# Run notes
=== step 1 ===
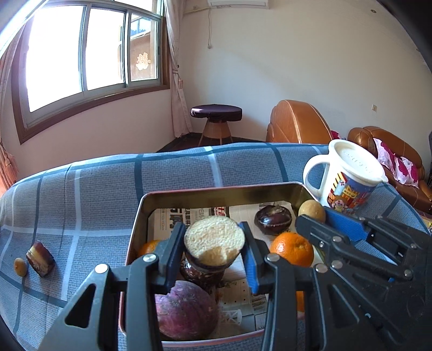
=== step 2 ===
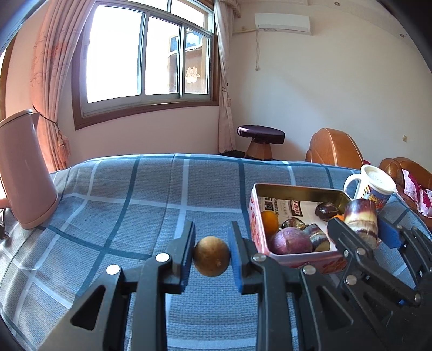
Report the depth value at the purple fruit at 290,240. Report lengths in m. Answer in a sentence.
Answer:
It's roughly 0.157 m from the lens.
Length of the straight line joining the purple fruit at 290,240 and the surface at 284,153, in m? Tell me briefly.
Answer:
roughly 2.438 m
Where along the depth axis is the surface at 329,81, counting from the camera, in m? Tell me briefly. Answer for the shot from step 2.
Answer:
Close to 1.489 m.
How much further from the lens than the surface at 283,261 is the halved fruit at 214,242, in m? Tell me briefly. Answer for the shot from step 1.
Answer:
Looks like 0.020 m.
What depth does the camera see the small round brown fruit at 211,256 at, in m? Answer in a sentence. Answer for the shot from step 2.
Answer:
It's roughly 0.096 m from the lens.
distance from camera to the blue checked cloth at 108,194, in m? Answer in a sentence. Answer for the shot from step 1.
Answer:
Its depth is about 0.196 m.
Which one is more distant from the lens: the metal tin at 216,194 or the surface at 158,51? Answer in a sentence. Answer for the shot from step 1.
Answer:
I think the surface at 158,51.
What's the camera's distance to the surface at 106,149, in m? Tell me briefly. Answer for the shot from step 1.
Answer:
1.195 m or so.
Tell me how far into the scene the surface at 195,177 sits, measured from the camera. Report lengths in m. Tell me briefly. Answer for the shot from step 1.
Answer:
Somewhere near 0.218 m.
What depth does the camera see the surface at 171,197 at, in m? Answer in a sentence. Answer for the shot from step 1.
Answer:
It's roughly 0.184 m from the lens.
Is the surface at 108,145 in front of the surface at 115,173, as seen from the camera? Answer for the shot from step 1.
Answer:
no
